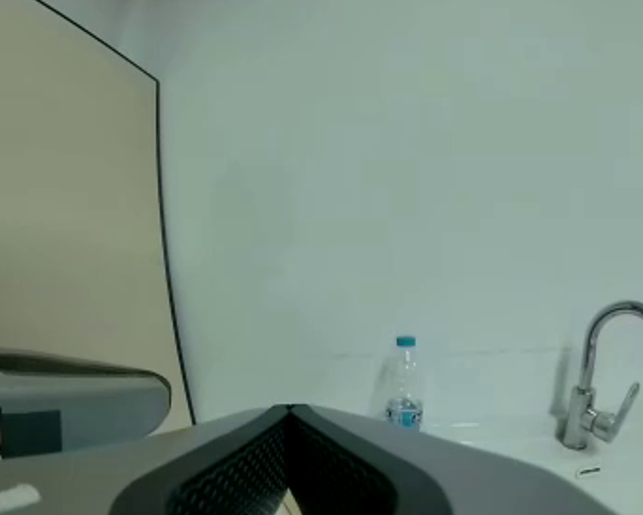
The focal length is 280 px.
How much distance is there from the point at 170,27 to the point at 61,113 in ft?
2.138

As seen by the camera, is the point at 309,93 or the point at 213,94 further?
the point at 213,94

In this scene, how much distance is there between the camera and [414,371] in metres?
0.447

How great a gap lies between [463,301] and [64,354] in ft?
2.446

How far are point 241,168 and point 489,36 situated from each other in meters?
0.681

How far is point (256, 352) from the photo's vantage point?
589 mm

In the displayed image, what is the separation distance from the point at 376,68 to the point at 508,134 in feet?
1.061

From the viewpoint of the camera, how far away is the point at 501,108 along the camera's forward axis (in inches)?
20.32

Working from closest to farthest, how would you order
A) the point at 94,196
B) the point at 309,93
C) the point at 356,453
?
1. the point at 356,453
2. the point at 94,196
3. the point at 309,93

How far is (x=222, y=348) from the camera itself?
2.001ft

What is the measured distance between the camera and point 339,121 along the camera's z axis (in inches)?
23.69

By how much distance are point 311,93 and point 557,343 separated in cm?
74.6

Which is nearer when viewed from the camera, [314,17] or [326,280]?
[326,280]

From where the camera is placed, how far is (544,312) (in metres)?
0.459

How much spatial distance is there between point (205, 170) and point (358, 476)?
2.433ft

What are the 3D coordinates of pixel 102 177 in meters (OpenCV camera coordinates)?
(-0.508, -0.194, 0.546)

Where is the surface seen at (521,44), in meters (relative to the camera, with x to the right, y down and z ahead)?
(0.478, -0.505, 0.512)

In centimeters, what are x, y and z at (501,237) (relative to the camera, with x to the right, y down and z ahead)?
(34.0, -4.0, 49.5)

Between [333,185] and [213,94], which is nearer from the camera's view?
[333,185]

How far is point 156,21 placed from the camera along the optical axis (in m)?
0.850

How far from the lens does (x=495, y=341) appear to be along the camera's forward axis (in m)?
0.477

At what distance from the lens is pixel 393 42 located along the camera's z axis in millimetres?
590

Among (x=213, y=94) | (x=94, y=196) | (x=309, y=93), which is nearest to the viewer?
(x=94, y=196)
